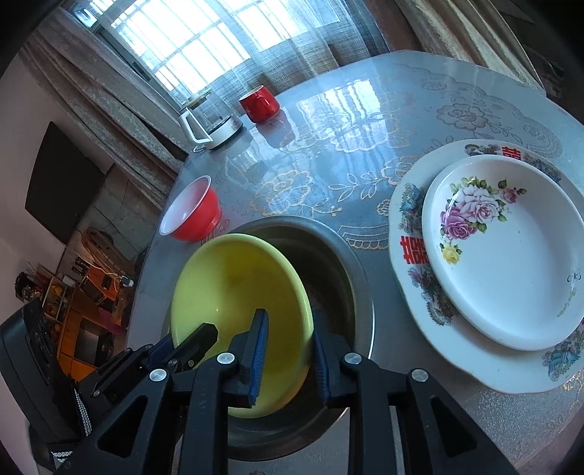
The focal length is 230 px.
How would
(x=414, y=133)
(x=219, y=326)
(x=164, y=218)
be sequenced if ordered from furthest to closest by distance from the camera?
(x=164, y=218) > (x=414, y=133) > (x=219, y=326)

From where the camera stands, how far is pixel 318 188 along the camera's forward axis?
25.2 cm

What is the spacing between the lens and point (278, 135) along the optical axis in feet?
1.331

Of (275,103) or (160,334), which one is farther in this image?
(275,103)

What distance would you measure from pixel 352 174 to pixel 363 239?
93 millimetres

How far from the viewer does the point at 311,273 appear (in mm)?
158

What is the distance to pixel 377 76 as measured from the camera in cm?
38.8

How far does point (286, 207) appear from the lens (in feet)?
0.861

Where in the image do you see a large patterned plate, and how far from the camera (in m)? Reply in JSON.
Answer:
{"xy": [409, 205], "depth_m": 0.136}

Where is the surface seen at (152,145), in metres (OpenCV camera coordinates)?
(-0.607, -0.488, 0.787)

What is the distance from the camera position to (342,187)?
0.233m

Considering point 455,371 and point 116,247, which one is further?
point 116,247

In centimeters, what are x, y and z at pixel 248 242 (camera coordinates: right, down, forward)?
(-2.3, -0.7, 12.9)

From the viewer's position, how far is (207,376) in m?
0.065

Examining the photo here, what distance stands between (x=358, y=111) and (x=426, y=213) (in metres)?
0.292

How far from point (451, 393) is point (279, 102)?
0.740m

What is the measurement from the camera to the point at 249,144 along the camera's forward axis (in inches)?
17.95

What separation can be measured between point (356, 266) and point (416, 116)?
0.286m
